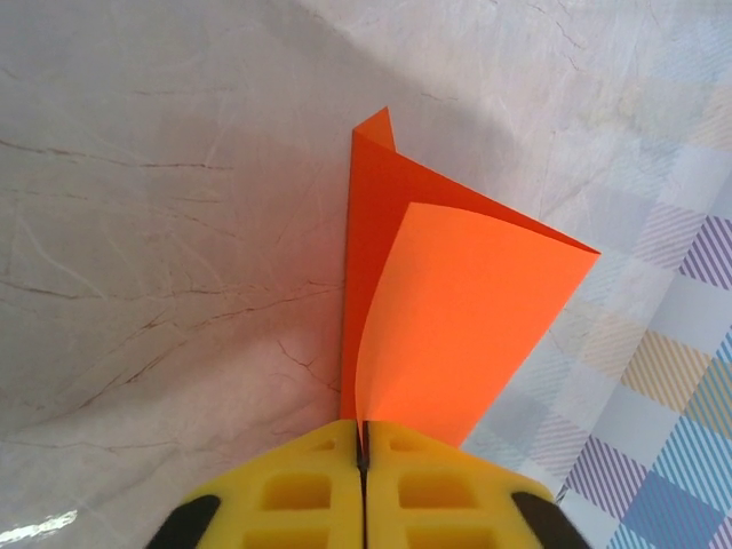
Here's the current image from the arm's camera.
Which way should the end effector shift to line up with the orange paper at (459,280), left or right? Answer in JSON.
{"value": "right"}
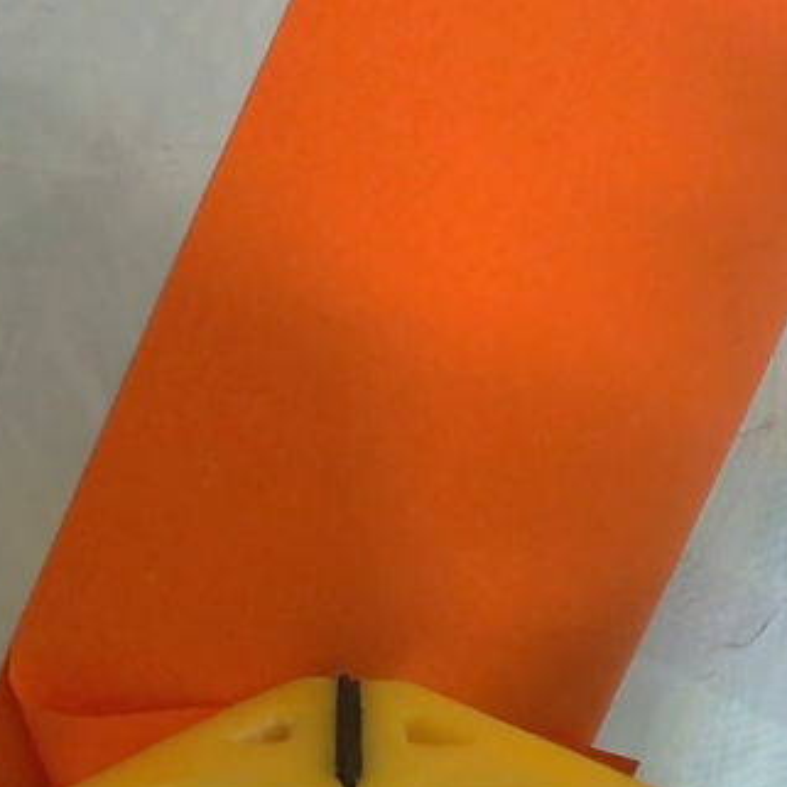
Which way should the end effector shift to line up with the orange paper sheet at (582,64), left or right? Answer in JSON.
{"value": "right"}
